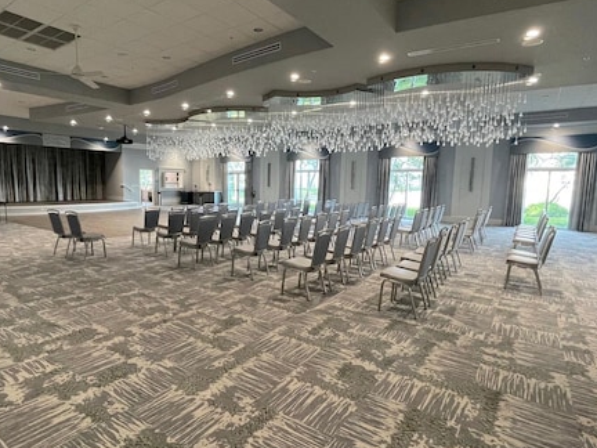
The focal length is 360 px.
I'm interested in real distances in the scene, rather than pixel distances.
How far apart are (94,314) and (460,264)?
6.71m

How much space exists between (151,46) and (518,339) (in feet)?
24.0

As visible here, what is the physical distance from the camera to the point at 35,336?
3.58 metres

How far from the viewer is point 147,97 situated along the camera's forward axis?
31.1ft

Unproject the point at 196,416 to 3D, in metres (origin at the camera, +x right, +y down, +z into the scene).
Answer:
(-0.73, 1.37, 2.53)

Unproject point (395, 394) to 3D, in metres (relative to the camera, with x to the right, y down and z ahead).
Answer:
(0.76, 1.36, 2.95)

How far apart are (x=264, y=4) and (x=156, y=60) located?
11.2ft

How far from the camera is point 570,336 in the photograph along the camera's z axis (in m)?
4.29

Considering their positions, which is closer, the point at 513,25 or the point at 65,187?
the point at 513,25

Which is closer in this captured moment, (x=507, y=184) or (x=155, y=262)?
(x=155, y=262)

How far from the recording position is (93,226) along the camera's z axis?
38.5ft

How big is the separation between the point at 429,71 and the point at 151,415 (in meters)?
6.88

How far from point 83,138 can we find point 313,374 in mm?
19109

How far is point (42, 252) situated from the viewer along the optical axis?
7.52 metres

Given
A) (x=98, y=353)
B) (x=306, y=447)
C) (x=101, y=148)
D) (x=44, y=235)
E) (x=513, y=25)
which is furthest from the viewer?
(x=101, y=148)

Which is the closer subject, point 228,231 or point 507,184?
point 228,231

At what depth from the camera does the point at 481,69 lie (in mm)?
6622

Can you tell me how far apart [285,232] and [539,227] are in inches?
223

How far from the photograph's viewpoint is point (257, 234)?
6.08 meters

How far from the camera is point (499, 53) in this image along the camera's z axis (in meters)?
6.09

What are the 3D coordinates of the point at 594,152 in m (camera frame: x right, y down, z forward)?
(10.06, -2.43, 13.27)

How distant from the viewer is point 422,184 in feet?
48.9

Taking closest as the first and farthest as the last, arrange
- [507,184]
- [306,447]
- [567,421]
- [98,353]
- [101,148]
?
[306,447]
[567,421]
[98,353]
[507,184]
[101,148]
